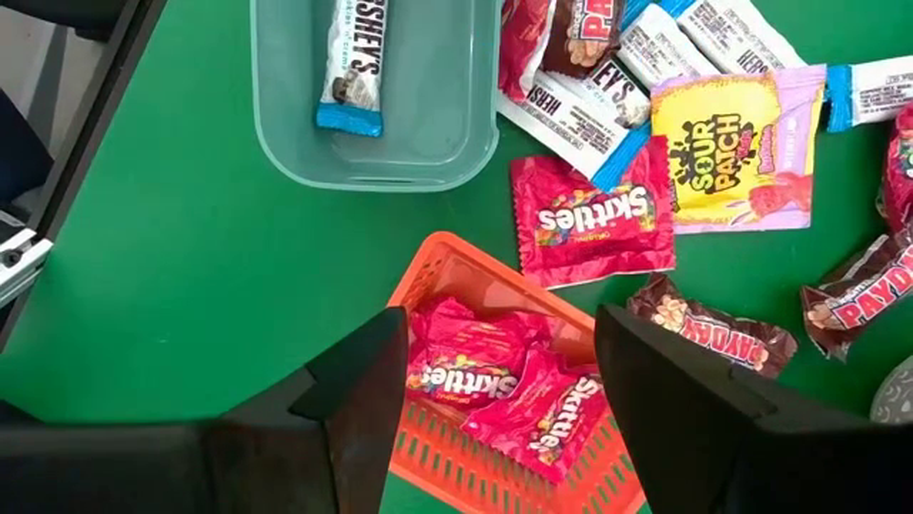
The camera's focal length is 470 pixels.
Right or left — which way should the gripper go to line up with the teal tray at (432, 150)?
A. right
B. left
B
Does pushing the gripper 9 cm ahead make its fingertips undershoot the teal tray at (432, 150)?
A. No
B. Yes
B
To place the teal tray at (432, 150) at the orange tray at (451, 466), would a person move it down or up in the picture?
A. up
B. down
B
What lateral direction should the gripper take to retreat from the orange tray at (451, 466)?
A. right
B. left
A
